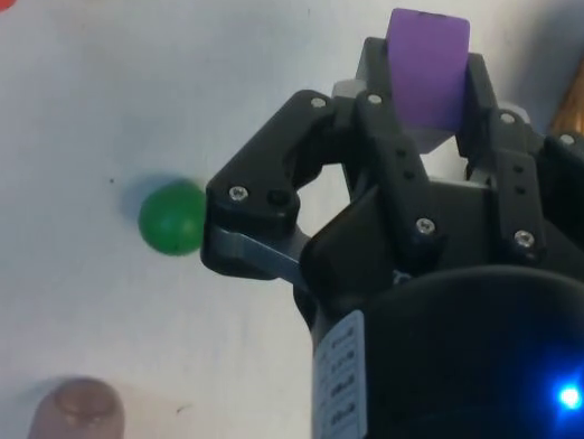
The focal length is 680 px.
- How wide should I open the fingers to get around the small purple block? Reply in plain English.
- Approximately 2.4 centimetres.
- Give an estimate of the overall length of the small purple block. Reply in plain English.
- Maybe 3.8 centimetres.
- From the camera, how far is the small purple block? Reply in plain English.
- I'd estimate 21.5 centimetres.
